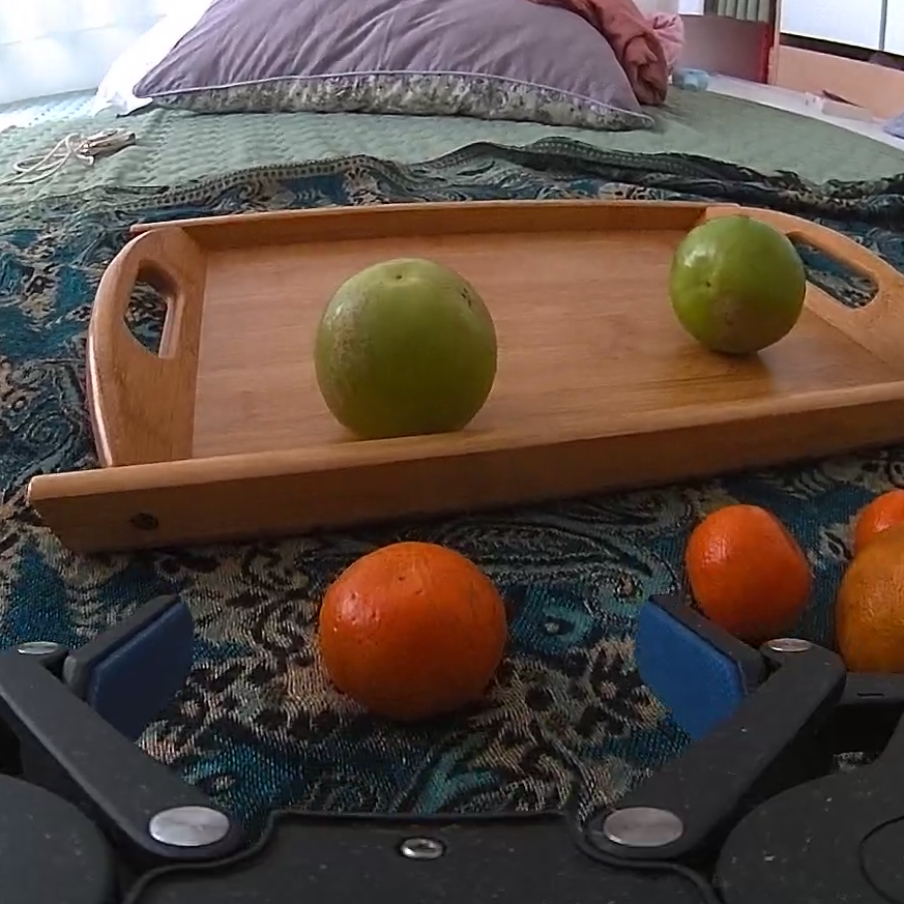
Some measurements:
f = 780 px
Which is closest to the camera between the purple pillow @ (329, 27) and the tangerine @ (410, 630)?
the tangerine
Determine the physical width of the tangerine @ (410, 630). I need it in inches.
1.5 in
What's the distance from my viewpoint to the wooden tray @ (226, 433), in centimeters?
25.4 cm
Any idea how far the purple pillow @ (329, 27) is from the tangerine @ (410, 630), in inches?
38.2 in
